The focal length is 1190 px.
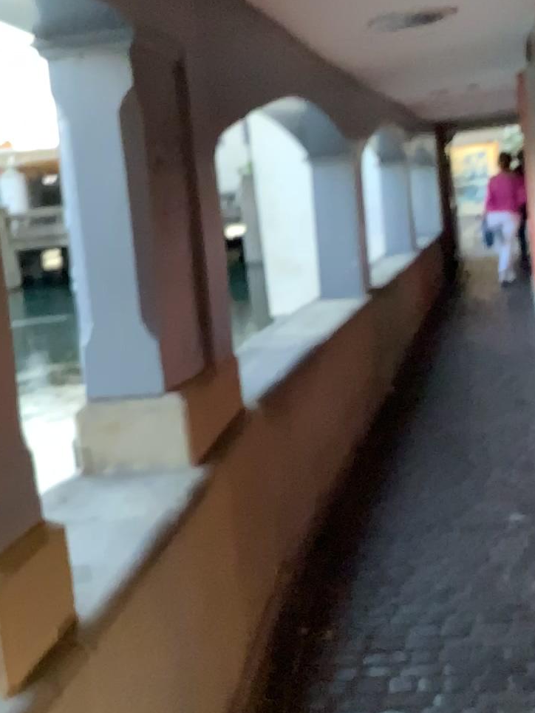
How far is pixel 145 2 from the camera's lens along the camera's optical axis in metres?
2.99

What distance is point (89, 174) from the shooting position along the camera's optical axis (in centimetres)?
298

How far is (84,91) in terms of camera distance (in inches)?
115

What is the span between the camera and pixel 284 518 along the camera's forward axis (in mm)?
4229

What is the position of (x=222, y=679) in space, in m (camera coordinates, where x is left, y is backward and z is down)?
(0.11, -3.02, 0.82)

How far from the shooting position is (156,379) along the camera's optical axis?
3.20m

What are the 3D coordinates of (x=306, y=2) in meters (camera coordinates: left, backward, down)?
(-0.14, -4.43, -1.32)

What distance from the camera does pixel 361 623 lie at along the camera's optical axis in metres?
3.77

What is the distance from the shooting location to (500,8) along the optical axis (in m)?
4.75

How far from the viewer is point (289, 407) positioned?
15.1 ft

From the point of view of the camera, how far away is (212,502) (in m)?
3.12

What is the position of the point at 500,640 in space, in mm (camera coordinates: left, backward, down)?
(-676, -3489, 825)
